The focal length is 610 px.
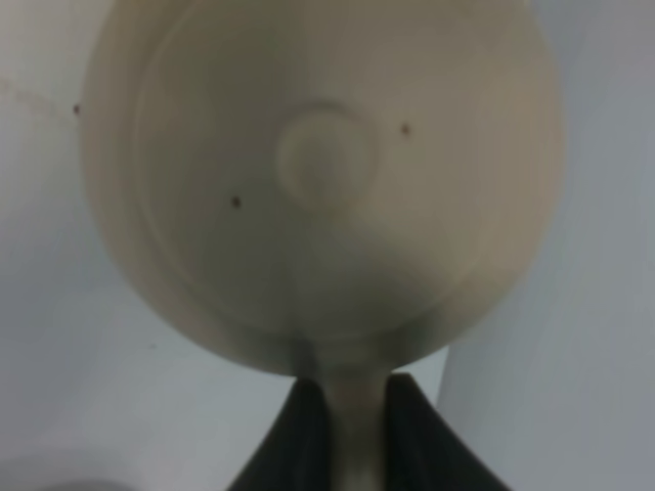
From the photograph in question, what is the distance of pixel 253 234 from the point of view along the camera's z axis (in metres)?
0.165

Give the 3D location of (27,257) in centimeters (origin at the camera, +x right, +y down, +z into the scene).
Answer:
(-8.1, 0.2, 16.9)

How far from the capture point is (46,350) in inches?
7.31

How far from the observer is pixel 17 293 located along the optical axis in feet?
0.564

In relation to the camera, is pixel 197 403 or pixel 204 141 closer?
pixel 204 141

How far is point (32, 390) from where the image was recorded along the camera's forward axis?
0.188 m

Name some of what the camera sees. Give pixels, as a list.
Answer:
- brown teapot (322, 174)

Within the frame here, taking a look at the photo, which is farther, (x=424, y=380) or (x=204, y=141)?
(x=424, y=380)

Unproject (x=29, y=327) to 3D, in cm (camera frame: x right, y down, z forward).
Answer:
(-8.5, 2.3, 17.9)

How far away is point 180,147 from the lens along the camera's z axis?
160 mm

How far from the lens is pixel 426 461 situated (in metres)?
0.085

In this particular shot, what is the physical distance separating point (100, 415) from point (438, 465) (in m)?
0.159

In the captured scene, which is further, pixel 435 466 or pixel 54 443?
pixel 54 443

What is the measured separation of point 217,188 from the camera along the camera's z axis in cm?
16.3

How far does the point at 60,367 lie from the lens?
0.192 meters

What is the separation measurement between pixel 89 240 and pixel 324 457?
0.371 feet

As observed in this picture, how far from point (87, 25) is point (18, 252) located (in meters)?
0.062

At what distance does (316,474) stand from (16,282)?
120mm
